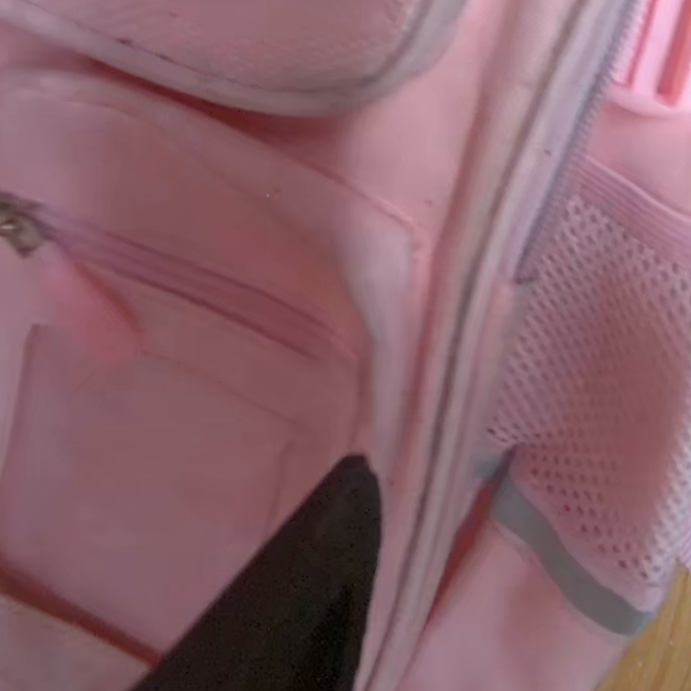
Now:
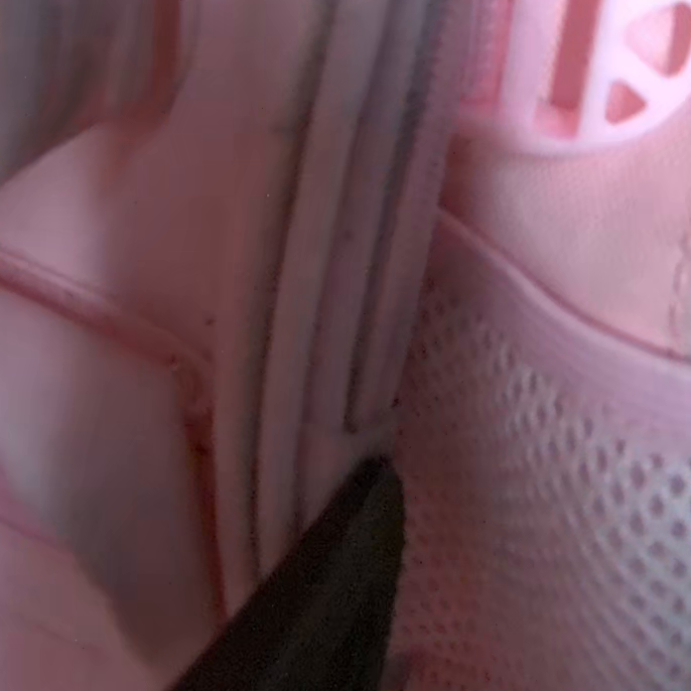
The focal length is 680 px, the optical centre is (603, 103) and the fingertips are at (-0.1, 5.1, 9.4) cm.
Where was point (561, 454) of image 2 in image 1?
[659, 283]
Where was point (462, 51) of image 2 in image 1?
[620, 56]
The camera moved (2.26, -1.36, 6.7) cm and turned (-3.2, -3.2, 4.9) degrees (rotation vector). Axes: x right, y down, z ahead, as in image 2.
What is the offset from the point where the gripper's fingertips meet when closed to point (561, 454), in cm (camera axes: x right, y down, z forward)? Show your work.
Match in image 1: (659, 283)
Lens distortion: small
With the camera's turn undone = (659, 283) rotated by (3.2, 3.2, -4.9) degrees = (710, 237)
Disparity in y = 237 - 454 = -217 px
Pixels from centre = 237 - 103 = 134 px
Depth = (focal length * move down - pixels from centre * move ahead) / disparity = (680 * (-1.36) - 134 * 6.7) / (-217) = (-924.8 - 897.8) / (-217) = -1822.6 / (-217) = 8.4 cm
Right of the camera ≈ -0.5 cm
Down from the camera ≈ 4.1 cm
Offset = (right, down, depth) - fingertips = (-0.5, 4.1, 8.4) - (-0.1, 5.1, 9.4) = (-0.4, -1.0, -1.0) cm
Between the fingers? maybe
